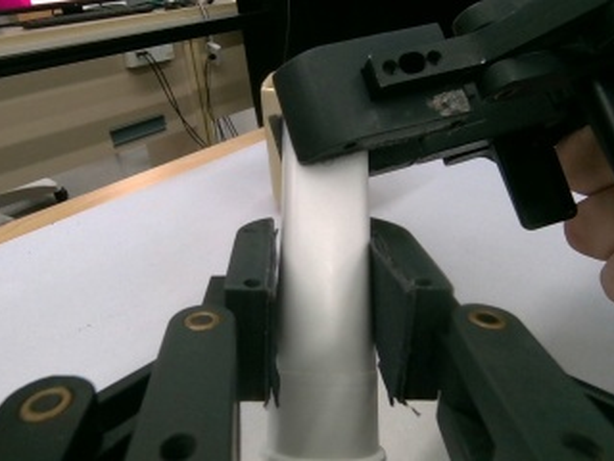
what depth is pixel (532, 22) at around 0.088 meters
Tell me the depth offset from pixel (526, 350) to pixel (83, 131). around 1.274 meters
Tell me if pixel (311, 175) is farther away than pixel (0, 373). nope
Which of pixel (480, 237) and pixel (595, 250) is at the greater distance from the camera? pixel (480, 237)
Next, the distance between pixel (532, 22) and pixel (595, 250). around 0.105 meters
